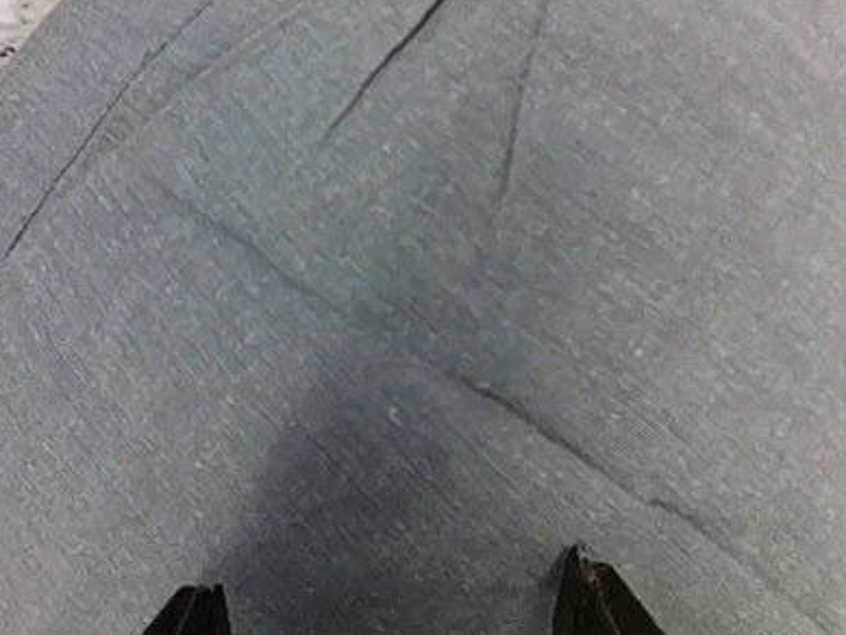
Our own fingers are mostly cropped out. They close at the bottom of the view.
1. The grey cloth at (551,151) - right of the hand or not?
yes
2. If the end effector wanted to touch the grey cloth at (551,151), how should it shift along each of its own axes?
32mm right, 45mm up, 62mm forward
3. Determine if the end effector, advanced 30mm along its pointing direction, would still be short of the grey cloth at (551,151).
yes
